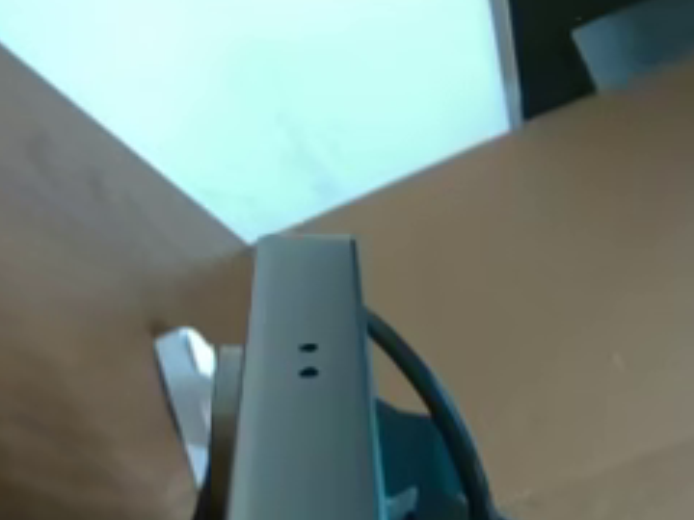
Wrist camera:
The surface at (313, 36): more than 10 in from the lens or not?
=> yes
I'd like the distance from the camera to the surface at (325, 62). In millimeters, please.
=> 872 mm
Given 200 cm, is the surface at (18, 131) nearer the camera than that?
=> yes
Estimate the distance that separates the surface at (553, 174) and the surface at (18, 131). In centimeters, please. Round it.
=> 67 cm
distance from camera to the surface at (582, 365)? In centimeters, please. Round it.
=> 106 cm
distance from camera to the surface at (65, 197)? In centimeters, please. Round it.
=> 69 cm
